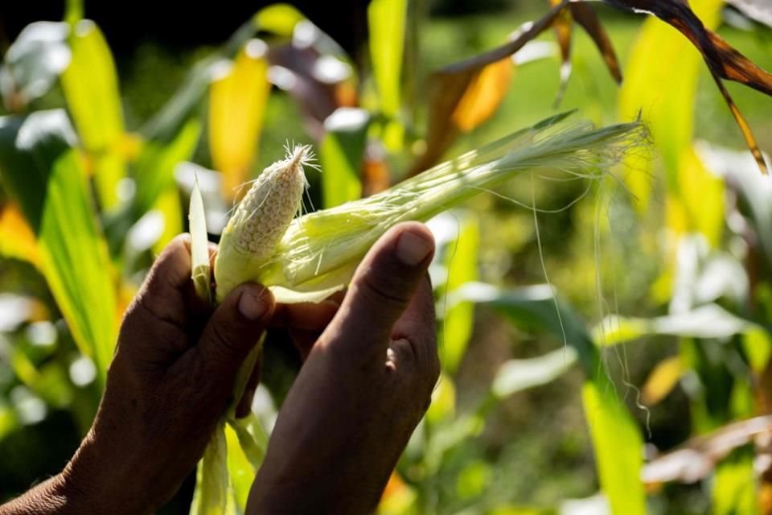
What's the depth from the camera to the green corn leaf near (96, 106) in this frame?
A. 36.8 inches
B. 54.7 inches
B
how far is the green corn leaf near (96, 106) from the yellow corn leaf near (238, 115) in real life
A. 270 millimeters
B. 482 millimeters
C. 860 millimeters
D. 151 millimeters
D
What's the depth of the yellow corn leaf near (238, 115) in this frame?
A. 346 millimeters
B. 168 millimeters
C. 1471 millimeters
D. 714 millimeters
C
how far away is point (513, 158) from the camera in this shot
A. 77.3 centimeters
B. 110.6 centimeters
A
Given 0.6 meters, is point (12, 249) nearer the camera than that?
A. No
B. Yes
A
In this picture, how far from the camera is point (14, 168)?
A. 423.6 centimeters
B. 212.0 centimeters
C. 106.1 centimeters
C
